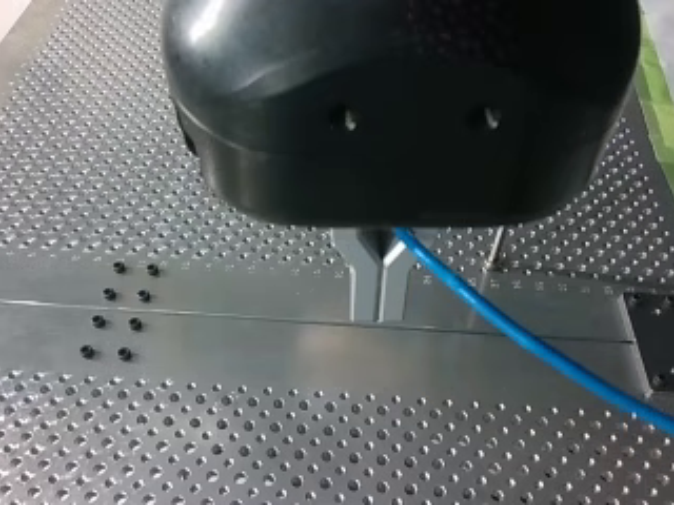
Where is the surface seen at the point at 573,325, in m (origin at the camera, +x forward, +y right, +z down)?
(0.546, 0.202, 0.062)

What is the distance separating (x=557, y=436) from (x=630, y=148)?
37.6 cm

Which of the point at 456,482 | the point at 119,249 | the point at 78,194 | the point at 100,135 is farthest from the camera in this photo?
the point at 100,135

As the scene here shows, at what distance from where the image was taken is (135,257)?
58.4 centimetres

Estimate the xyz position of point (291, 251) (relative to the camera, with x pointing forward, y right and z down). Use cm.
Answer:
(59.5, -4.2, -0.1)

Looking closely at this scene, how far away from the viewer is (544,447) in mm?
473

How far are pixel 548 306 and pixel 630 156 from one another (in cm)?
24.5

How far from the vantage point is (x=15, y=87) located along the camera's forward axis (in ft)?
2.486

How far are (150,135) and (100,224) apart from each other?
139 mm

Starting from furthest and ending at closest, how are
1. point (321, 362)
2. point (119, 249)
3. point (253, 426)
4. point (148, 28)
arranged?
point (148, 28)
point (119, 249)
point (321, 362)
point (253, 426)

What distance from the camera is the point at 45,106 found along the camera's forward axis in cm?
73.4

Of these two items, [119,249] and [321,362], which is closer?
[321,362]

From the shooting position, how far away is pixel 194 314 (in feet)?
1.778

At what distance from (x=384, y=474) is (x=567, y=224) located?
0.320 m

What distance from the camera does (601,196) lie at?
25.83 inches

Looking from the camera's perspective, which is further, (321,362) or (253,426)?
(321,362)

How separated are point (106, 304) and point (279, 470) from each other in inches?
8.45

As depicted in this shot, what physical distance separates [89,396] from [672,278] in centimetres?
51.1

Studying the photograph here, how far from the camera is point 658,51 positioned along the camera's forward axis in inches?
33.55

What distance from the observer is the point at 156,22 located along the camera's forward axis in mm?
868

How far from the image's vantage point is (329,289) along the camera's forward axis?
1.854 ft

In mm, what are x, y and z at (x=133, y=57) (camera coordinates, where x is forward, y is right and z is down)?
(807, -253, -243)

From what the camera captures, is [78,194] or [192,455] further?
[78,194]
